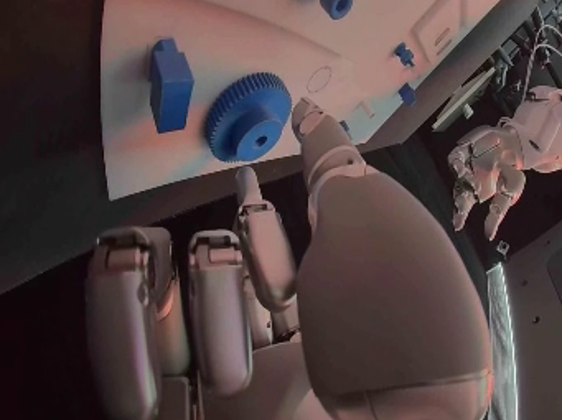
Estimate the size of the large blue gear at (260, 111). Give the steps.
Physical size ≈ 5.6 cm
Edge pixels: (208, 143), (289, 94)
Apparent size = sqrt((289 - 208)^2 + (143 - 94)^2) = 95 px
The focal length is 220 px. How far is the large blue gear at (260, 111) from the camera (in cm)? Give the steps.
Distance = focal length * physical size / apparent size = 220 * 5.6 / 95 = 13.0 cm
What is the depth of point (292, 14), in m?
0.087
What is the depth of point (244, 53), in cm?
10.1
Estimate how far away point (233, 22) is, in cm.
8.3
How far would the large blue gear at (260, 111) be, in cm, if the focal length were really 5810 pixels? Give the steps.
Distance = focal length * physical size / apparent size = 5810 * 5.6 / 95 = 342.5 cm
